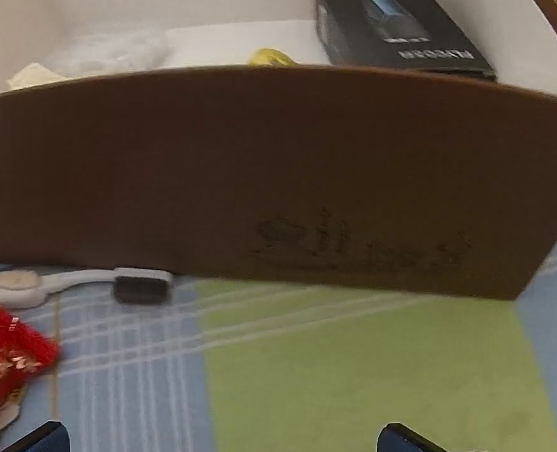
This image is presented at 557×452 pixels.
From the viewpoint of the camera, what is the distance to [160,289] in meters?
0.223

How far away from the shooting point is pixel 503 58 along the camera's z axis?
9.14 inches

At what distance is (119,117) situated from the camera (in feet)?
0.480

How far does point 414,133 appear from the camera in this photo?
13.8cm

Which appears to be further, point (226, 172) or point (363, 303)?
point (363, 303)

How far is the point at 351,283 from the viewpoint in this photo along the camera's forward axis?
21.5 cm

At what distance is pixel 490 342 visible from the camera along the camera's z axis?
197 millimetres

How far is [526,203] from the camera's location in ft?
0.502

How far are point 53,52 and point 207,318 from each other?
307mm

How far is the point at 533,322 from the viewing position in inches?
7.91

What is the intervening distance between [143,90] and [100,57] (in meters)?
0.230

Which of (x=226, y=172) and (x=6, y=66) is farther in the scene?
(x=6, y=66)

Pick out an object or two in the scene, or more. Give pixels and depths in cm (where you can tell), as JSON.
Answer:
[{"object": "clear plastic bag", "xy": [105, 54]}, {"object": "black product carton", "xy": [403, 28], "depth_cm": 26.9}]

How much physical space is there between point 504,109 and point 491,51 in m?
0.161

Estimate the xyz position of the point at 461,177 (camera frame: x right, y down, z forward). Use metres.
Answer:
(0.061, -0.018, 0.150)

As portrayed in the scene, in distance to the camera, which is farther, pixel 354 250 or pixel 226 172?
pixel 354 250

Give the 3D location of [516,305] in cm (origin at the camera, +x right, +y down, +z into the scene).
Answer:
(11.6, 3.3, 20.7)

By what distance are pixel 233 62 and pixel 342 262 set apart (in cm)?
20.1
